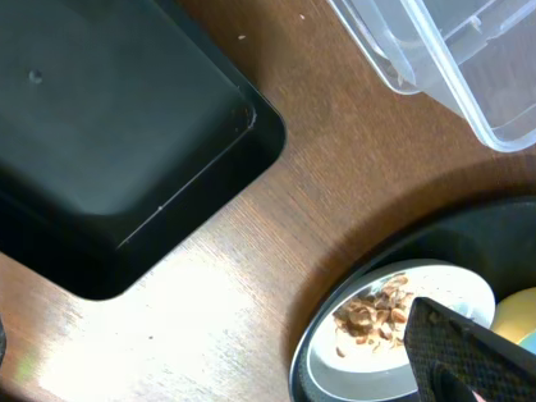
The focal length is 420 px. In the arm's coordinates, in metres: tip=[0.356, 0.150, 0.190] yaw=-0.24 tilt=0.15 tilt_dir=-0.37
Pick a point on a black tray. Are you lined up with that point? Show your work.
Black tray: pixel (18, 85)
Where the gripper would land: (163, 87)
Gap right in the image ≈ -0.092 m
Gap up in the image ≈ 0.004 m
Image right, in the arm's axes = (cos(yaw), sin(yaw)) = (cos(-0.24), sin(-0.24)) = (0.971, -0.238)
Image up, in the arm's axes = (-sin(yaw), cos(yaw)) = (0.238, 0.971)
Move = gap right · image right + gap up · image up = -0.092 · (0.971, -0.238) + 0.004 · (0.238, 0.971) = (-0.088, 0.026) m
Goal = tip + move = (0.356, 0.150) + (-0.088, 0.026) = (0.268, 0.176) m
Distance to move = √((-0.088)² + 0.026²) = 0.092 m
Lined up (within 0.02 m)? 0.092 ≥ 0.02, so no
